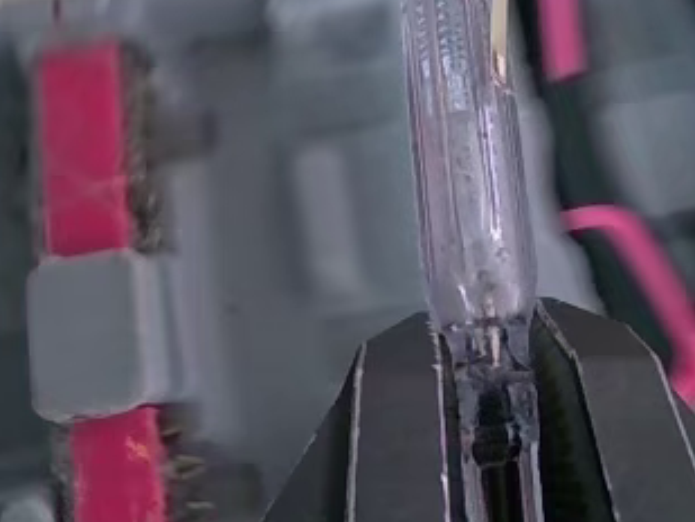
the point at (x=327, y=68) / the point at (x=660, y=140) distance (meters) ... 0.068
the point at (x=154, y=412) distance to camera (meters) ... 0.164
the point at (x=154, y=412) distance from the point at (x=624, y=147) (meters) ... 0.103
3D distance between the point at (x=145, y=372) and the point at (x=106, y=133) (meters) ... 0.049
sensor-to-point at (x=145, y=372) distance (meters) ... 0.164
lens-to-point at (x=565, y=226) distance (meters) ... 0.166
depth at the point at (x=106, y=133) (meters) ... 0.179
